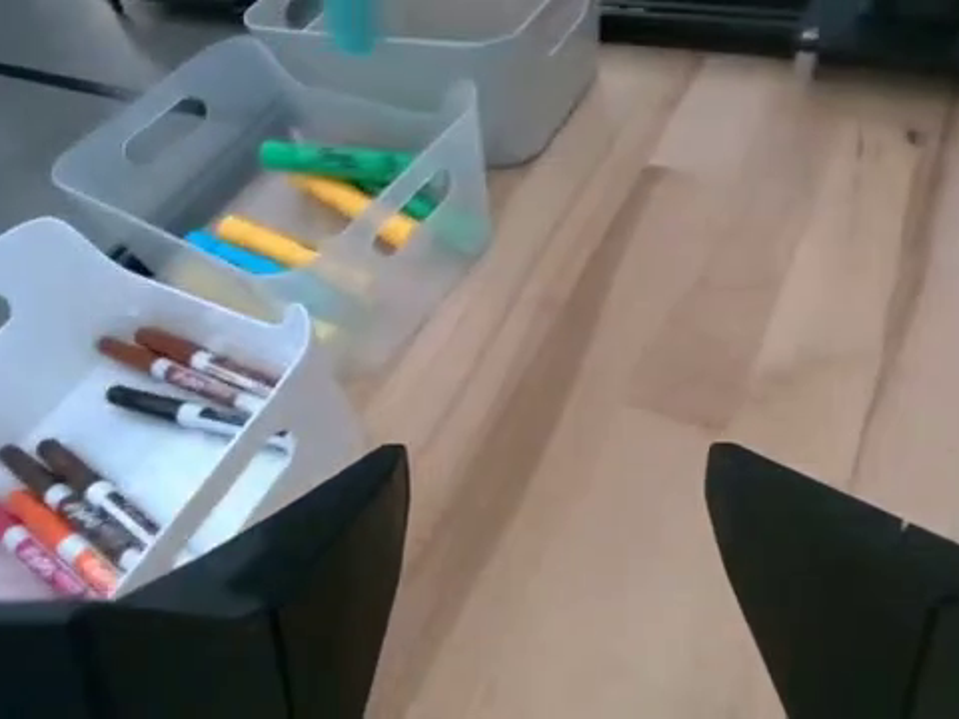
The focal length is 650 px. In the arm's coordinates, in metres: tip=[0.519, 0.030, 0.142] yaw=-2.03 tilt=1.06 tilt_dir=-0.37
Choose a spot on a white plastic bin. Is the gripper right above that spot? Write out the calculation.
White plastic bin: at (22, 392)
Where the gripper would land: (602, 695)
Gap right in the picture ≈ -0.275 m
Gap up in the picture ≈ 0.141 m
Picture right, in the arm's axes = (cos(yaw), sin(yaw)) = (cos(-2.03), sin(-2.03)) = (-0.443, -0.896)
Picture up, in the arm's axes = (-sin(yaw), cos(yaw)) = (0.896, -0.443)
Move = gap right × picture right + gap up × picture up = -0.275 × (-0.443, -0.896) + 0.141 × (0.896, -0.443) = (0.248, 0.184) m
New position = tip + move = (0.519, 0.030) + (0.248, 0.184) = (0.767, 0.214) m
Distance to move = √(0.248² + 0.184²) = 0.309 m
Lined up (within 0.02 m)? 0.309 ≥ 0.02, so no
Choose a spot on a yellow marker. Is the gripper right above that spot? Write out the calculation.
Yellow marker: at (342, 196)
Where the gripper would land: (602, 695)
Gap right in the picture ≈ -0.123 m
Gap up in the picture ≈ 0.260 m
Picture right, in the arm's axes = (cos(yaw), sin(yaw)) = (cos(-2.03), sin(-2.03)) = (-0.443, -0.896)
Picture up, in the arm's axes = (-sin(yaw), cos(yaw)) = (0.896, -0.443)
Move = gap right × picture right + gap up × picture up = -0.123 × (-0.443, -0.896) + 0.260 × (0.896, -0.443) = (0.287, -0.005) m
New position = tip + move = (0.519, 0.030) + (0.287, -0.005) = (0.806, 0.025) m
Distance to move = √(0.287² + (-0.005)²) = 0.287 m
Lined up (within 0.02 m)? 0.287 ≥ 0.02, so no
